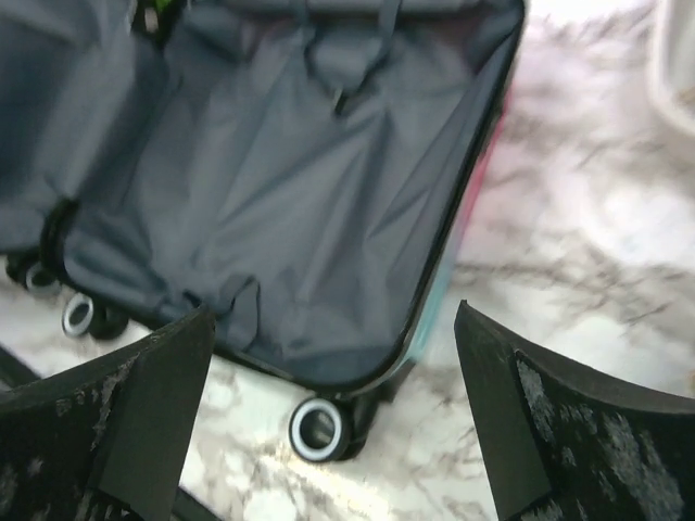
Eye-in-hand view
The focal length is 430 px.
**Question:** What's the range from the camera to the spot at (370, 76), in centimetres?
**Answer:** About 47.0 centimetres

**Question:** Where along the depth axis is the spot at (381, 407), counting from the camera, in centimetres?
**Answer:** About 38.5 centimetres

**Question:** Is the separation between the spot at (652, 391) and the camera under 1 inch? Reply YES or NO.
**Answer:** NO

